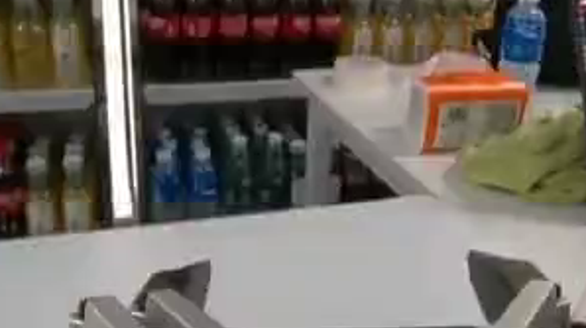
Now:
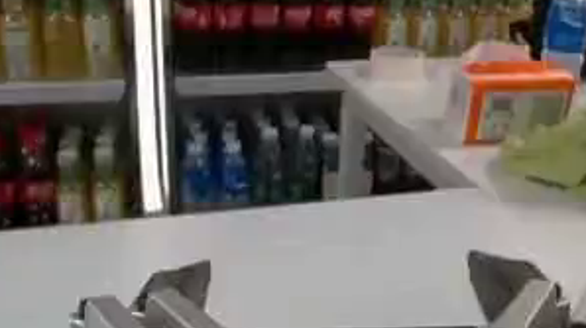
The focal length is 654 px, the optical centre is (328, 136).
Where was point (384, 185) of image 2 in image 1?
[351, 190]
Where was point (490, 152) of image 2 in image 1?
[447, 160]
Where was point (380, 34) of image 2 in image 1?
[347, 42]
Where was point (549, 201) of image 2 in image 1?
[500, 207]
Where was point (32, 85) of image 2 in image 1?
[0, 94]
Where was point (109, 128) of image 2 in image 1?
[78, 136]
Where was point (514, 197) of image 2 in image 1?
[469, 203]
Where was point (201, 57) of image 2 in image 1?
[170, 66]
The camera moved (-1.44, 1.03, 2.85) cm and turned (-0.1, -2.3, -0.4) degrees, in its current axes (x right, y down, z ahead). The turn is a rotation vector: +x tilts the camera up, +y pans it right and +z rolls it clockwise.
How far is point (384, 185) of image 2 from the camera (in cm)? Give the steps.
Same point in image 1: (351, 190)
Lens distortion: small
Corrected for the turn = (351, 190) rotated by (0.1, 2.3, 0.4) degrees = (377, 189)
Shift in x = 377 - 384 = -7 px, too small to triangulate
Estimated depth ≈ 154.2 cm
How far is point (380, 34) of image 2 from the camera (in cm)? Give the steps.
Same point in image 1: (347, 42)
Lens distortion: small
Corrected for the turn = (347, 42) rotated by (0.1, 2.3, 0.4) degrees = (374, 41)
Shift in y = 41 - 34 = 7 px, too small to triangulate
Estimated depth ≈ 143.0 cm
